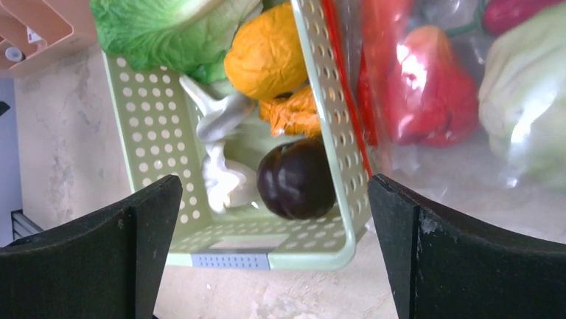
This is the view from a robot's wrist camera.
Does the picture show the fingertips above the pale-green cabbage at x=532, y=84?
no
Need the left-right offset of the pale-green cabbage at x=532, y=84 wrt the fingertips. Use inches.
right 4.1in
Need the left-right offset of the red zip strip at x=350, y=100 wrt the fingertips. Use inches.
right 2.1in
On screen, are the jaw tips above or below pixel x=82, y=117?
below
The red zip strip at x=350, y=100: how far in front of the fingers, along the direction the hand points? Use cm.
8.4cm
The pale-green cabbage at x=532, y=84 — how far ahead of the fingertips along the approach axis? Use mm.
16mm
